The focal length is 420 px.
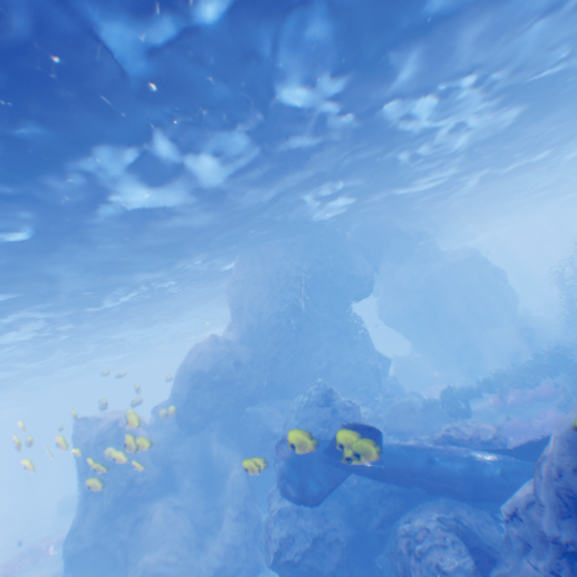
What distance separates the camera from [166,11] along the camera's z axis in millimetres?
7543

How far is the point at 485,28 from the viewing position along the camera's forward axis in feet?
38.1

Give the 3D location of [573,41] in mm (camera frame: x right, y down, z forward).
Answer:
(8897, -7705, 14062)

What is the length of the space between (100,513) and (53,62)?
16.0 metres

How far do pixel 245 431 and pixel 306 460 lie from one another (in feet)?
26.2

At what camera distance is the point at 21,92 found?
7998 mm

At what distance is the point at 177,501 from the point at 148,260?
10.5m

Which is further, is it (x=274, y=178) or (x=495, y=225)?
(x=495, y=225)

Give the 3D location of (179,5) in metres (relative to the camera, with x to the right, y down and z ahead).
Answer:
(-1.93, -4.94, 7.55)

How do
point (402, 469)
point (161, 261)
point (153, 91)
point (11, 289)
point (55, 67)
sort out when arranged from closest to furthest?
point (55, 67) < point (153, 91) < point (402, 469) < point (11, 289) < point (161, 261)

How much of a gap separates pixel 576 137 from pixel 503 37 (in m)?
16.4

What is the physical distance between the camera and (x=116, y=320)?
29059 millimetres

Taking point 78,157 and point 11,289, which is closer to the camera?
point 78,157

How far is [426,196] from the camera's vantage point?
26.1 metres

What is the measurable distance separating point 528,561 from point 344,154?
13184mm

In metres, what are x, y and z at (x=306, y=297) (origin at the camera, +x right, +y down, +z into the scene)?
(0.91, 0.53, 23.29)

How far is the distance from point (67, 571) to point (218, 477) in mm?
7408

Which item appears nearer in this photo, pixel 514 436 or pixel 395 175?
pixel 514 436

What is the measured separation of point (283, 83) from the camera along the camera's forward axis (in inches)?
421

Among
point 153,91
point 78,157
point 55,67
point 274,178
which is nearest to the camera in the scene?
point 55,67

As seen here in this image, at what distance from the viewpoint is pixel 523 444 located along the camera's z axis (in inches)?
450

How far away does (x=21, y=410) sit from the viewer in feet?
224

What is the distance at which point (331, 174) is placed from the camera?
17.4 metres
